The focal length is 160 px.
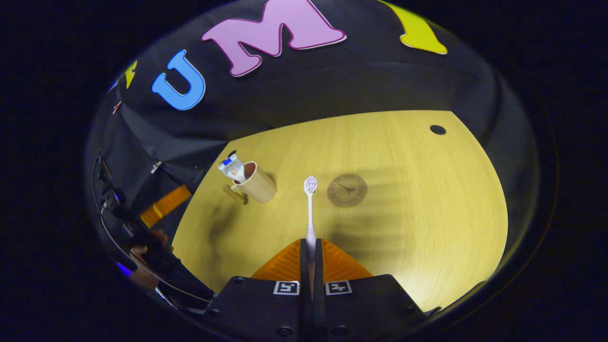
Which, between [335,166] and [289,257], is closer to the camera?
[289,257]

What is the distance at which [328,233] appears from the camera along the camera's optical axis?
28.5cm

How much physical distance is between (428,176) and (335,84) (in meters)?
0.39

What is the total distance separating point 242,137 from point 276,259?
2.399ft

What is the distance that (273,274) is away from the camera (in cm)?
7.8

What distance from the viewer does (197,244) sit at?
1.238 ft

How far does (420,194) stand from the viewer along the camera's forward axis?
0.829 feet

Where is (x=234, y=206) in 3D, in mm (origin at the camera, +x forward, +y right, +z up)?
(432, -221, -112)

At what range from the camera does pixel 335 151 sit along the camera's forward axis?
42.8 cm

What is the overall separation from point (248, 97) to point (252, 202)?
40.7 cm

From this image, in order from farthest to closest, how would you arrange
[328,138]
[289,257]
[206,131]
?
1. [206,131]
2. [328,138]
3. [289,257]

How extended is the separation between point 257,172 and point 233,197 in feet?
0.38

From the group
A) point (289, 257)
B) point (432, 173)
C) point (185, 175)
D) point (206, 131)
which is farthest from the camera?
point (185, 175)

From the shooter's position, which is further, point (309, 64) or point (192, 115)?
point (192, 115)

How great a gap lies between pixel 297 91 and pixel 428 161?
450 mm

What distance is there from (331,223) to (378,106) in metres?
0.45

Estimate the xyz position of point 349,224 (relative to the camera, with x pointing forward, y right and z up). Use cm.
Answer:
(28.3, 8.9, -11.1)

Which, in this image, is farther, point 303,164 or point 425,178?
point 303,164

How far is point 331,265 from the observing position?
0.297ft

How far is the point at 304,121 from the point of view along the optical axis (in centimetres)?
57.1

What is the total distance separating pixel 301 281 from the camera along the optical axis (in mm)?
71

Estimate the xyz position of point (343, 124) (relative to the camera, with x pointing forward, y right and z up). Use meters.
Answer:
(0.500, 0.133, 0.204)

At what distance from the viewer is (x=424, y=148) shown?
12.27 inches
